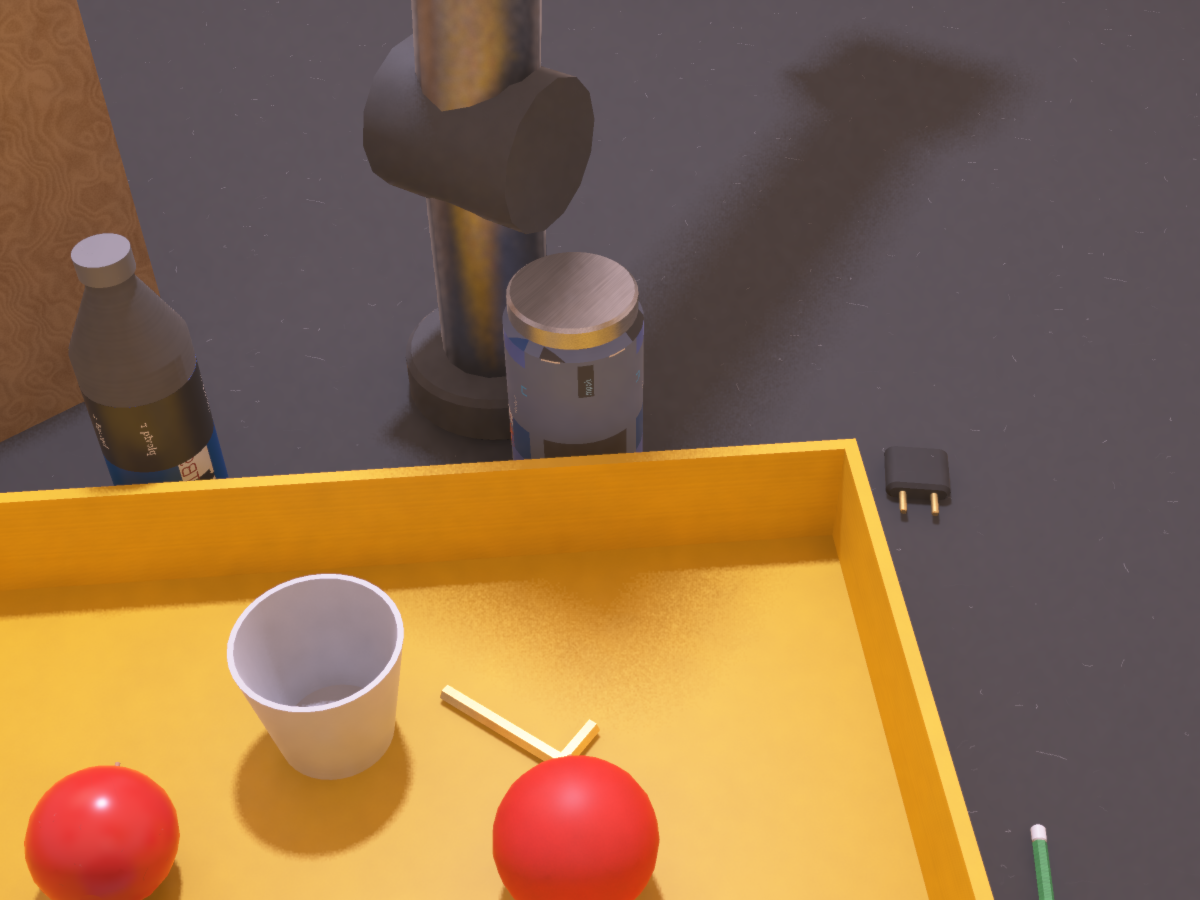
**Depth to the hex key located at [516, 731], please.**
Around 0.758 m.

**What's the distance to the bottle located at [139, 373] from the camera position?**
Around 0.770 m.

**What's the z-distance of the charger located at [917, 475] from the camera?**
Around 0.887 m.

